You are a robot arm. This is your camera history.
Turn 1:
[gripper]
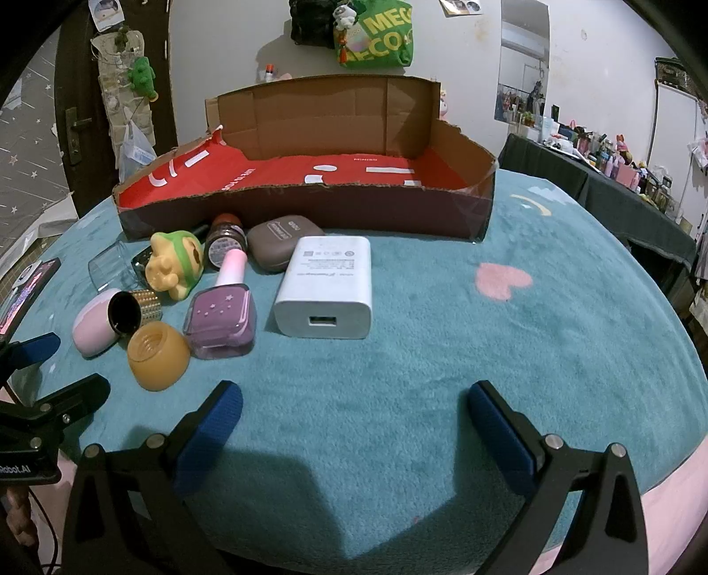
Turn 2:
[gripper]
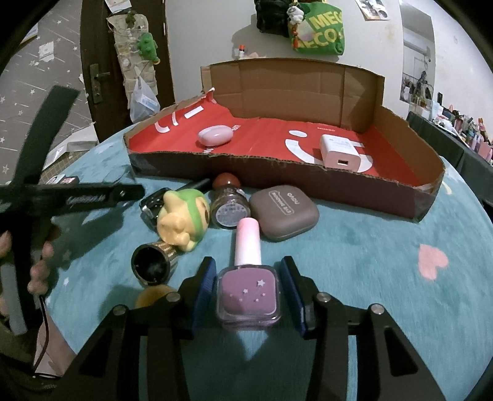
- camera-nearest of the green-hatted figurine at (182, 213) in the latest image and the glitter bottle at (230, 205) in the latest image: the green-hatted figurine
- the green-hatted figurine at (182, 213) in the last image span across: 3.7 centimetres
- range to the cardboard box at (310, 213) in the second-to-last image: 19.7 centimetres
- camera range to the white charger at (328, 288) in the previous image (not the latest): 12.4 centimetres
